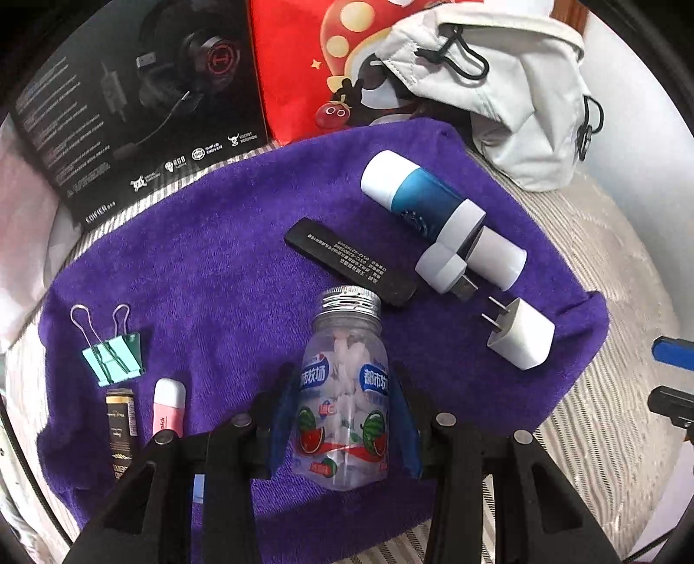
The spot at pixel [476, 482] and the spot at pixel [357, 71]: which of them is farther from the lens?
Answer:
the spot at pixel [357, 71]
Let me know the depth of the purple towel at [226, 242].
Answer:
15.7 cm
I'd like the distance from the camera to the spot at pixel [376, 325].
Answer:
11.3 cm
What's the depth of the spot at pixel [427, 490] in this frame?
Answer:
10.0 cm
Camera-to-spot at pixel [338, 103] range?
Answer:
18.2 cm
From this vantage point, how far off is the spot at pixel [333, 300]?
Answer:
11.5 cm
